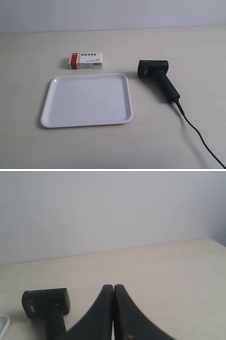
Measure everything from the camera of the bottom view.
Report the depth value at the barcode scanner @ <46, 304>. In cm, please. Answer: About 39.5 cm.
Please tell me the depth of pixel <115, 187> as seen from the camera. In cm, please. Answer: About 60.5 cm.
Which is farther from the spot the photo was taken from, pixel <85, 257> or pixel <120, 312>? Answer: Pixel <85, 257>.
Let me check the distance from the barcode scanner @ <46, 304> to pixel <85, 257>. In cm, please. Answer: About 31.3 cm.
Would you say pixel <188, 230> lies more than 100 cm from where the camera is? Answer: No.
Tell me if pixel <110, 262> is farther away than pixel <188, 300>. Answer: Yes.
